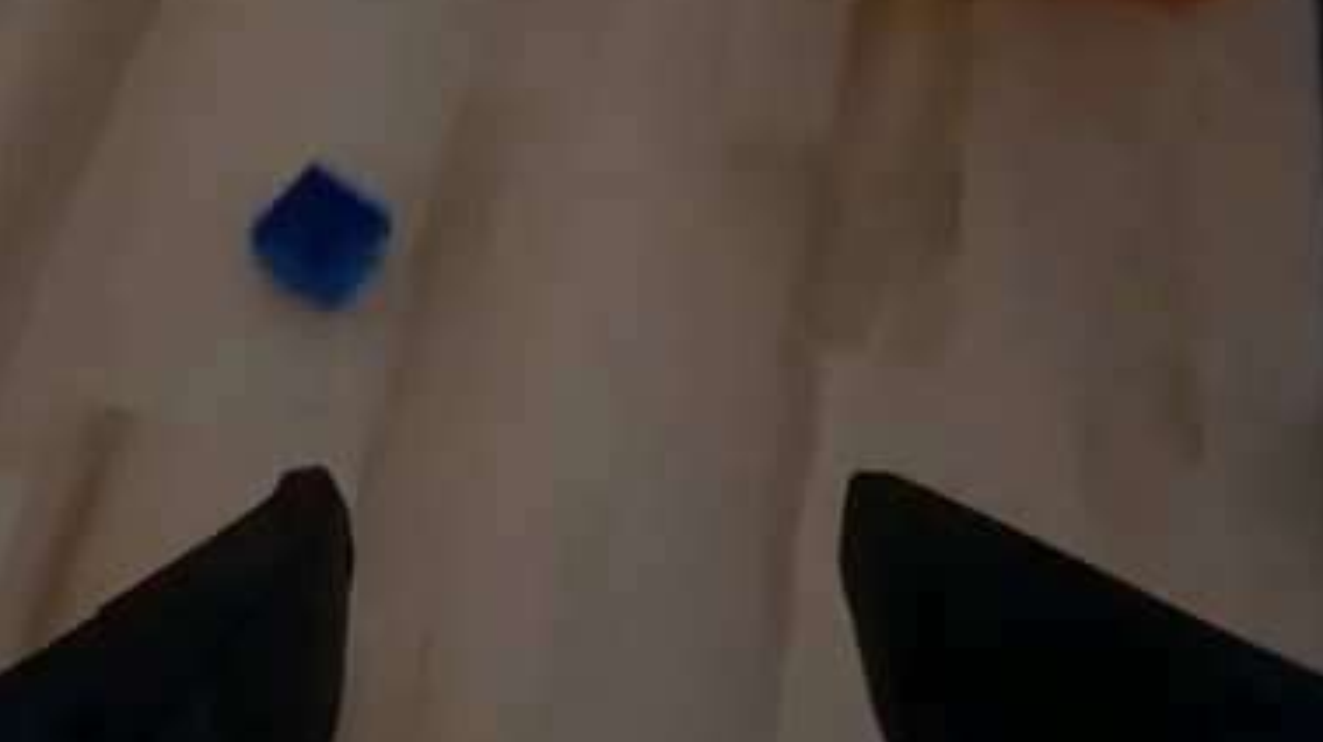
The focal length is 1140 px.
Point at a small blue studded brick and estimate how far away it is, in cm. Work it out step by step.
Location: (323, 232)
Edges: (282, 281), (369, 194)
Span in the image = √((369 − 282)² + (281 − 194)²) = 123 px
Real span ≈ 3.8 cm
Distance from the camera = focal length × real span ÷ span in the image = 1140 × 3.8 ÷ 123 = 35.2 cm
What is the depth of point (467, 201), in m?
0.382
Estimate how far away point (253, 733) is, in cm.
7.6
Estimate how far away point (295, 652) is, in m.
0.085
